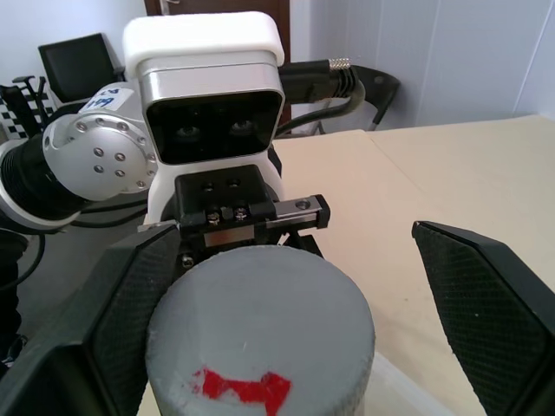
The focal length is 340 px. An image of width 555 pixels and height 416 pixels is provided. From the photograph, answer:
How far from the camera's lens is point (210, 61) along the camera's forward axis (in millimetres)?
100

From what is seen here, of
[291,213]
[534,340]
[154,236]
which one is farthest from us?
[291,213]

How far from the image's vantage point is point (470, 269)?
7.4 centimetres

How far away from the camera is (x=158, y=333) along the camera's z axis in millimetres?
71

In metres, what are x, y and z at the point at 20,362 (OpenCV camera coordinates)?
(-0.040, 0.024, 0.053)

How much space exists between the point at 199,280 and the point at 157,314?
1.1cm

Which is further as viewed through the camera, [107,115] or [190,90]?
[107,115]

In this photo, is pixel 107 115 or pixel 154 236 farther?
pixel 107 115

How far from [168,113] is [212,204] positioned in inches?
1.55

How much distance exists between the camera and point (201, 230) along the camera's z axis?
0.402 ft

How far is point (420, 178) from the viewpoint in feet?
1.592

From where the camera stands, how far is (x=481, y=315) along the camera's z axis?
0.070 meters

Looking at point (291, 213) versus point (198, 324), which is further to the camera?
point (291, 213)

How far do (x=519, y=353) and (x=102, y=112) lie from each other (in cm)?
20.2

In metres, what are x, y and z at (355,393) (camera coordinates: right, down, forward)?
(0.015, 0.034, 0.063)

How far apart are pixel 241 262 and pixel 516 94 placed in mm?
893

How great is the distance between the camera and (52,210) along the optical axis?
0.229 metres

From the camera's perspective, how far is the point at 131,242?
0.078 meters

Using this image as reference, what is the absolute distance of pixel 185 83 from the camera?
0.097m

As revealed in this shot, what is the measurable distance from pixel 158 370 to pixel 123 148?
0.155 m

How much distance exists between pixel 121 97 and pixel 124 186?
53 mm

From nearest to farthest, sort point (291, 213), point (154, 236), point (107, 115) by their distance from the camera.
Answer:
point (154, 236), point (291, 213), point (107, 115)

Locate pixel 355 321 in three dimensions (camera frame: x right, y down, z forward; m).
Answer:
(0.018, 0.024, 0.075)
